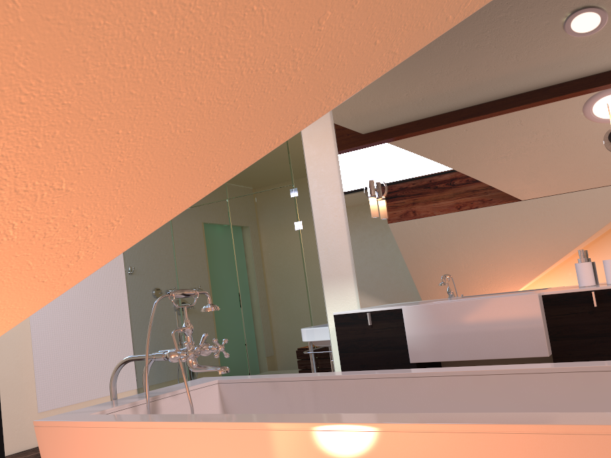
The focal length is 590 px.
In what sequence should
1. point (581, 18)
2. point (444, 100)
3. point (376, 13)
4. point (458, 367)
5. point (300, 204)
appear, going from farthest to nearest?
point (300, 204) > point (444, 100) > point (581, 18) > point (458, 367) > point (376, 13)

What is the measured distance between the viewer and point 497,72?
122 inches

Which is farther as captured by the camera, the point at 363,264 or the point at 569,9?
the point at 363,264

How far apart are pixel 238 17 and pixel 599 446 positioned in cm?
93

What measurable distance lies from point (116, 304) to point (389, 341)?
356 cm

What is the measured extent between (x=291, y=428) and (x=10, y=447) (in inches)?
162

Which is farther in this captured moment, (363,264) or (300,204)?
(300,204)

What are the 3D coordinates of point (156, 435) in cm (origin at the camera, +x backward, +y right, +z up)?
(-156, -39, -55)

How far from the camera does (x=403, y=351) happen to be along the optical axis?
288 cm

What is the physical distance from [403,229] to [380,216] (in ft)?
0.53

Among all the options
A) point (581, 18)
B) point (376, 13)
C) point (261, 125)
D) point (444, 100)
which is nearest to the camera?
point (376, 13)

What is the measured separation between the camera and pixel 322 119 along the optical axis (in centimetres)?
362

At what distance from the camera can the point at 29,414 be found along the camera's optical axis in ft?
15.6

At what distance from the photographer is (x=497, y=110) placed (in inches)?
122

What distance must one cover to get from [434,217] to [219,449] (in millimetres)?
2064

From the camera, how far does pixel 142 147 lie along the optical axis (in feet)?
2.41

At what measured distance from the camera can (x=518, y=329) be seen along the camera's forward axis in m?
2.54

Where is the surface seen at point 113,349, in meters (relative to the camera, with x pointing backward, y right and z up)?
(-5.57, -1.81, -1.13)

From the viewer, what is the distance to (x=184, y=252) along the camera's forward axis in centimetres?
547

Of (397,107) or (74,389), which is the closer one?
(397,107)

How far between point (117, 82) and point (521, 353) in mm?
2313

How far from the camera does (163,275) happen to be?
5595 mm

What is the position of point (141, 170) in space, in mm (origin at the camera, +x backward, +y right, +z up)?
(-770, -211, 75)
